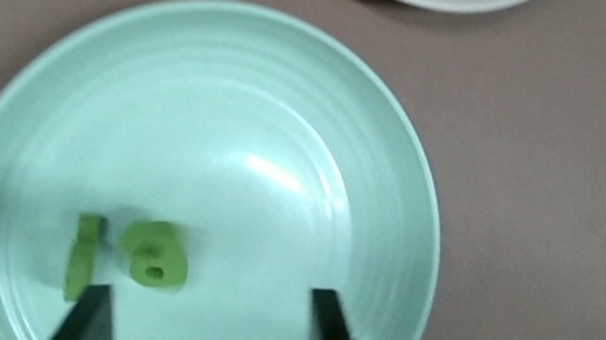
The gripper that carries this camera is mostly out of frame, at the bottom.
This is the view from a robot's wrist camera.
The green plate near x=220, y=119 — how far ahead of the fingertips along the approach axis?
about 93 mm
